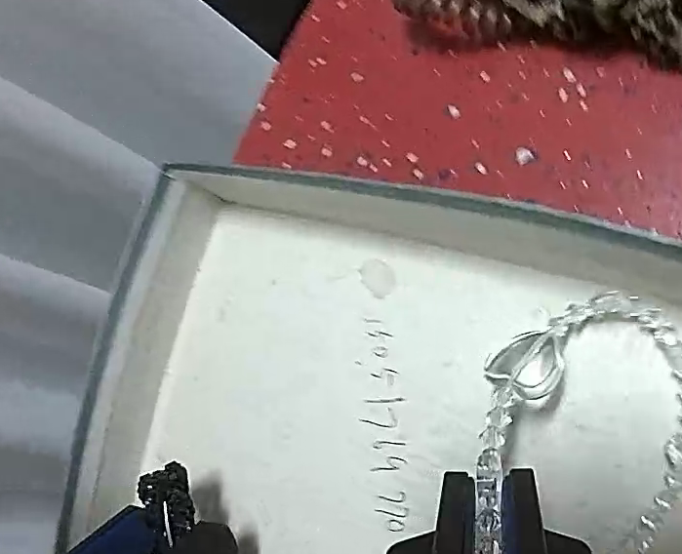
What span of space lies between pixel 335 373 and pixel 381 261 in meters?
0.04

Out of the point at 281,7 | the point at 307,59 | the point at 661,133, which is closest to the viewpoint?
the point at 661,133

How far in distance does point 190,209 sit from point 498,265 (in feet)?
0.41

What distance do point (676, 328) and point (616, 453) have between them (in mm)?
35

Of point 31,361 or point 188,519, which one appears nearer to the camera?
point 188,519

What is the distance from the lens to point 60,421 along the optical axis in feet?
1.23

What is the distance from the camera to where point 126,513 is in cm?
18.6

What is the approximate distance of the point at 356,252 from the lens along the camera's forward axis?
0.20 metres

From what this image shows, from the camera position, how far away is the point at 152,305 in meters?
0.23

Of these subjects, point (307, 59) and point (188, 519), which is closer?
point (188, 519)

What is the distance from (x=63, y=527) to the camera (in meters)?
0.21

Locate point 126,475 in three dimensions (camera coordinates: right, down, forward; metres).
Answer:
(-0.092, 0.078, 0.229)

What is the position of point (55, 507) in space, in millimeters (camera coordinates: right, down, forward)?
(-234, 168, 412)

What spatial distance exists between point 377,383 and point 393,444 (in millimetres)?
19

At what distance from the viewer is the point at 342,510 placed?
171 millimetres

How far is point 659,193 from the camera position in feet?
0.49

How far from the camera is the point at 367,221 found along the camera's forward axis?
0.18m

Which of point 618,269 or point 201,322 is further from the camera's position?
point 201,322

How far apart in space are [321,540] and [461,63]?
16.6 cm

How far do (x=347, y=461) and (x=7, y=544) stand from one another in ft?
1.17

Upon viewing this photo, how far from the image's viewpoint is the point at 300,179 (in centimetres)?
18.0

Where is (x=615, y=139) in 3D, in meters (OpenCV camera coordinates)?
(0.078, -0.042, 0.160)

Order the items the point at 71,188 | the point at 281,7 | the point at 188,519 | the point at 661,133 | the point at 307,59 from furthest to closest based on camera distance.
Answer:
the point at 281,7
the point at 71,188
the point at 307,59
the point at 188,519
the point at 661,133
